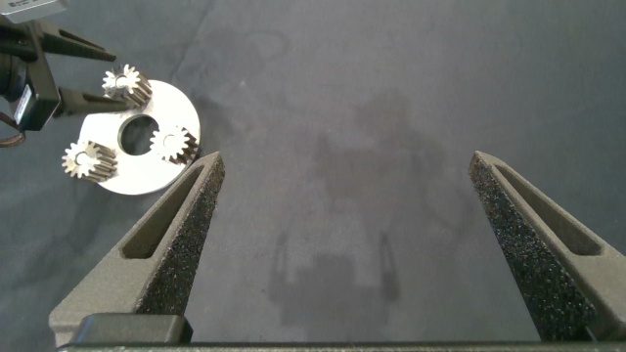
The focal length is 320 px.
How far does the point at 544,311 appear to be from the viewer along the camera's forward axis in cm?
8.3

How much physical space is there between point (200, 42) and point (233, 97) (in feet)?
0.290

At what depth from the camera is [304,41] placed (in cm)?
38.9

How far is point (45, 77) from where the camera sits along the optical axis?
0.862ft

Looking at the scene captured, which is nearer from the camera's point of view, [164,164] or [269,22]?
[164,164]

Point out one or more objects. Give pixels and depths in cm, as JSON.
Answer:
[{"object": "disc", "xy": [137, 171], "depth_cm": 35.2}]

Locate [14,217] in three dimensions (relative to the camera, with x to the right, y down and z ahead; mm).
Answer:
(-338, 46, 352)

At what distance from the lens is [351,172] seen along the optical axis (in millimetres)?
351

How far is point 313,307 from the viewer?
32.2 centimetres

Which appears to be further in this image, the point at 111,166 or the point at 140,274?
the point at 111,166

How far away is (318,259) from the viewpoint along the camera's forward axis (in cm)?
33.2

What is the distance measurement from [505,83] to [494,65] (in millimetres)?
26

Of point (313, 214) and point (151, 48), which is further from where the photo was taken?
point (151, 48)

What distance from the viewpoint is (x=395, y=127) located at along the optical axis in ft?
1.185

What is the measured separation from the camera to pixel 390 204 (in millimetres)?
343

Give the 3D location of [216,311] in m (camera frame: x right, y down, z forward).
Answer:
(-0.103, 0.138, 0.324)

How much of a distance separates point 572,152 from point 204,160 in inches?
15.77

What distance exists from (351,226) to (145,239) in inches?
10.67
